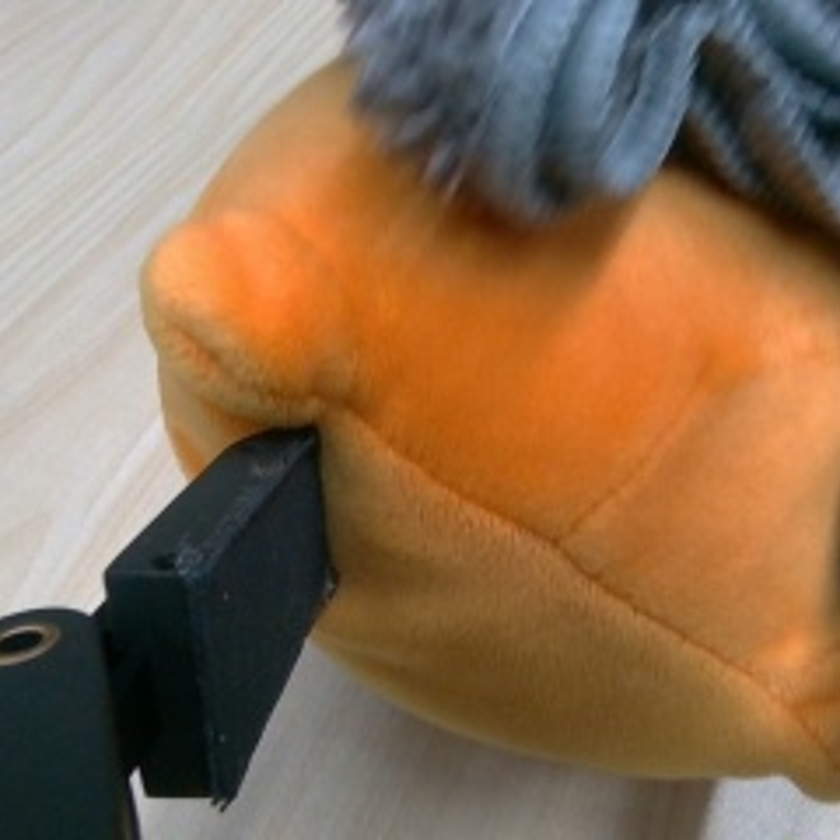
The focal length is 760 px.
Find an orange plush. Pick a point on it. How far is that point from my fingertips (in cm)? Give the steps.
Where the fingertips would meet: pixel (587, 463), depth ≈ 11.2 cm
Orange plush: pixel (586, 390), depth ≈ 9.4 cm
Forward = object depth - fingertip depth = 9.4 - 11.2 = -1.8 cm
Right of the fingertips ≈ -0.2 cm
Down from the fingertips ≈ -1.0 cm
Distance = sqrt(forward^2 + right^2 + down^2) = sqrt((-1.8)^2 + (-0.2)^2 + (-1.0)^2) = 2.1 cm
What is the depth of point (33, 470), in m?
0.186
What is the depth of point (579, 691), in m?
0.089
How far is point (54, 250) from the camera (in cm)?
23.2
